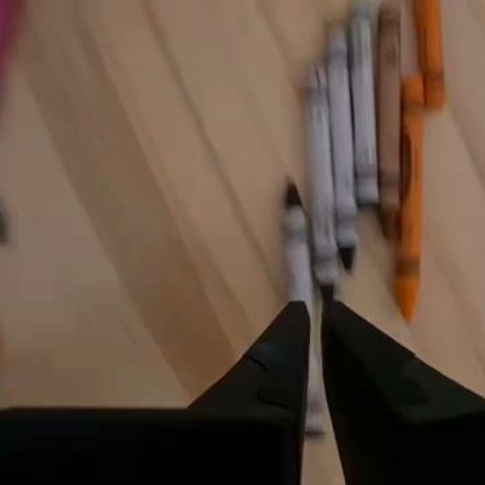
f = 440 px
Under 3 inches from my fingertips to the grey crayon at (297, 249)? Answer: Yes
